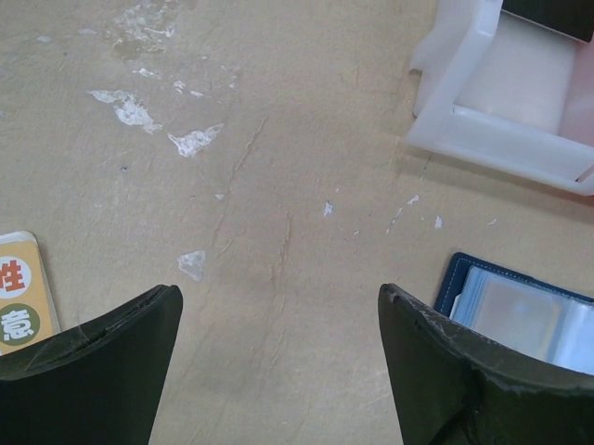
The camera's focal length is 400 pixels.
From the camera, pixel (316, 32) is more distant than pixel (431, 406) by 0.146 m.
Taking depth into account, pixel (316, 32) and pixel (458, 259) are 0.162 m apart.
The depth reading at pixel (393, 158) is 0.245 m.
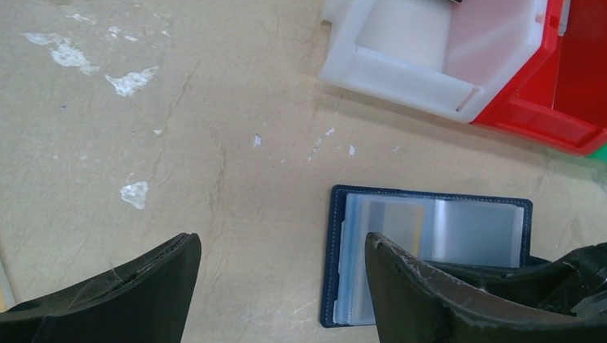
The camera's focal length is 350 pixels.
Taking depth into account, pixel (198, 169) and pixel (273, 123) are 0.060 m apart.
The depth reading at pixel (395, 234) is 0.259 m.
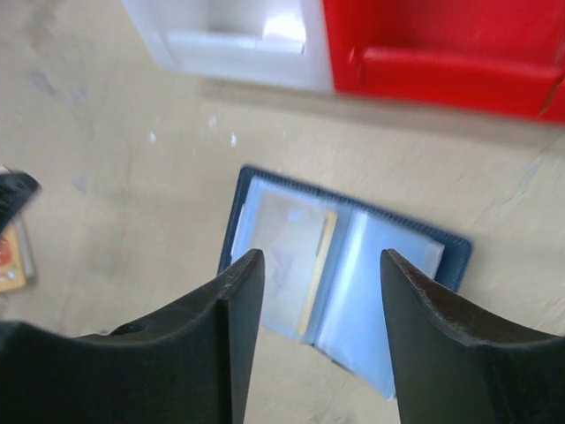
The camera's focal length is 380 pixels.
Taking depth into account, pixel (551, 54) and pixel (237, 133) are 0.194 m apart.
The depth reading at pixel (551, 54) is 0.187 m.
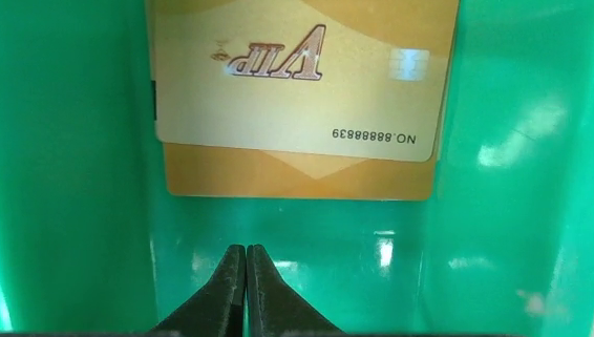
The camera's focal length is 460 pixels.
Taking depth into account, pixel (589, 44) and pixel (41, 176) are 0.105 m apart.
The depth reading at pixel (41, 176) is 0.096 m.
